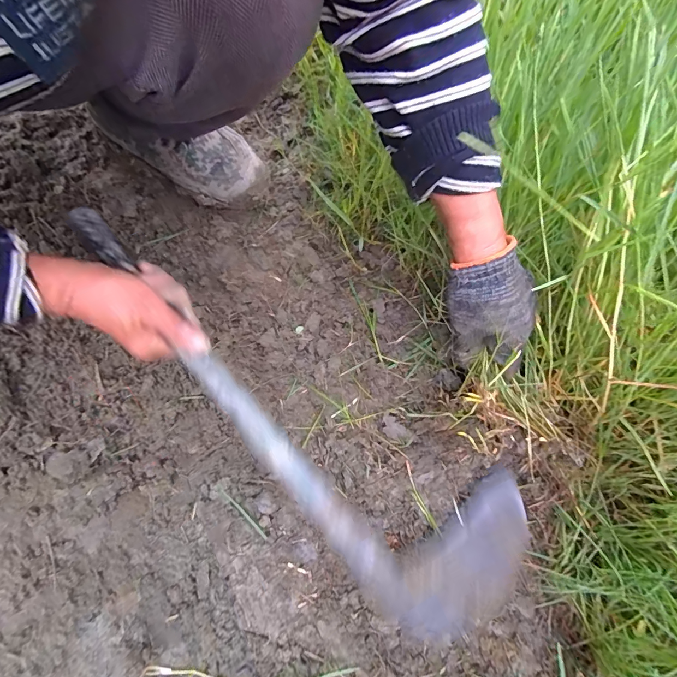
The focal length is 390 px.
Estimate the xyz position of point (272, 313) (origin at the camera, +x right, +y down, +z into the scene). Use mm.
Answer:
(-79, -30, 461)

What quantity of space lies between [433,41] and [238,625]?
471 mm

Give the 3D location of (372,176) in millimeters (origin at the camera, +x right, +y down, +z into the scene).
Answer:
(39, -187, 444)

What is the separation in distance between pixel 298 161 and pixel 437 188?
0.876 feet

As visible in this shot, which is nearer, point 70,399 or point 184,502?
point 184,502

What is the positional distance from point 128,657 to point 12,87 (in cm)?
41.4

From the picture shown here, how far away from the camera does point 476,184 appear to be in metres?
0.28

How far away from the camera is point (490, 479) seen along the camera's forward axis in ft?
1.21

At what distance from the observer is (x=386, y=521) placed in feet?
1.20

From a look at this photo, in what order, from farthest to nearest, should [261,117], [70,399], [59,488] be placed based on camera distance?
[261,117] > [70,399] > [59,488]

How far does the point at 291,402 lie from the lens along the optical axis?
41.2cm

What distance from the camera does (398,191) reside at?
42.1 cm

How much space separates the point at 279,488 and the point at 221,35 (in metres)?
0.35

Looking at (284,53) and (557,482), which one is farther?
(557,482)

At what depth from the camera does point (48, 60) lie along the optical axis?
0.17m

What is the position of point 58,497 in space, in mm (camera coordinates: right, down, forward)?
(-283, 160, 391)

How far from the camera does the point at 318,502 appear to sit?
0.31m

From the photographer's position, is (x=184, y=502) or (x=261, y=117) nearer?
(x=184, y=502)

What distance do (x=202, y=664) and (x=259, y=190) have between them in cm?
48.3

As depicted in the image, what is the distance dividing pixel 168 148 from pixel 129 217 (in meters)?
0.11

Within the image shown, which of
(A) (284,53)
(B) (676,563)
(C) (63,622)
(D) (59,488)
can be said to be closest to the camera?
(A) (284,53)

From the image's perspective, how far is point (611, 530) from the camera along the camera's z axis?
1.071 ft

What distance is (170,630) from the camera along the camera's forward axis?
1.132ft
